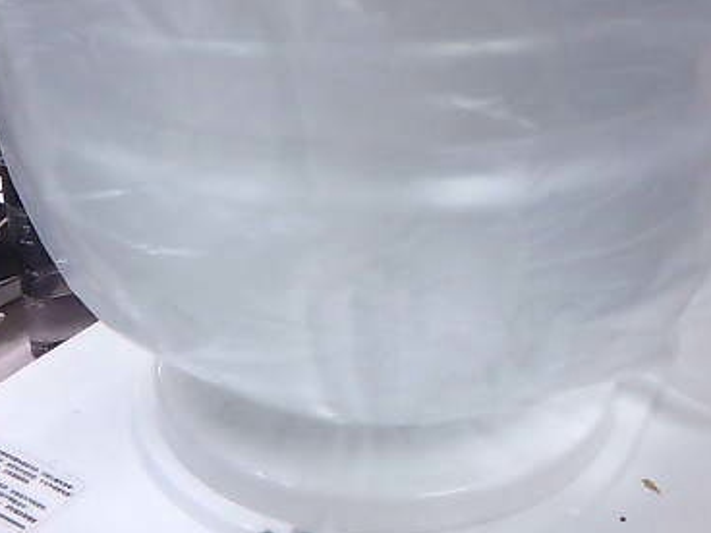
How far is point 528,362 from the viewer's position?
26.5cm

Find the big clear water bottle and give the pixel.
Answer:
(348, 118)

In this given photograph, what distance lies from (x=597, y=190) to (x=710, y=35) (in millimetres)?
49

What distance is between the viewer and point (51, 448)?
35.4 cm

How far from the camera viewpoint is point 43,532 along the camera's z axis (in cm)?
31.6

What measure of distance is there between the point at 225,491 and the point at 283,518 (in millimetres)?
25

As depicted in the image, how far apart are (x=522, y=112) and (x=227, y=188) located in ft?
0.254

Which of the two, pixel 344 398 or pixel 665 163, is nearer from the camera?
pixel 665 163

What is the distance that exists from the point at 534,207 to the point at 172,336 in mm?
110

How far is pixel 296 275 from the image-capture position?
0.775 feet

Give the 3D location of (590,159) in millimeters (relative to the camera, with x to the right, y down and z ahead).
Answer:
(61, -28, 227)

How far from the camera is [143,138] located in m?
0.229

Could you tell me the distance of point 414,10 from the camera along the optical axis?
0.648 ft

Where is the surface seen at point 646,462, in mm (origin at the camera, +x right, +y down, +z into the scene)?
(110, 74, 342)

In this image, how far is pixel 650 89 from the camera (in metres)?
0.223

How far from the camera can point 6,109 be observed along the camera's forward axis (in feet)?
0.832

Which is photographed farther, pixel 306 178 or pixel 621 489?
pixel 621 489

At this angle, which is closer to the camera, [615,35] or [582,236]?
[615,35]
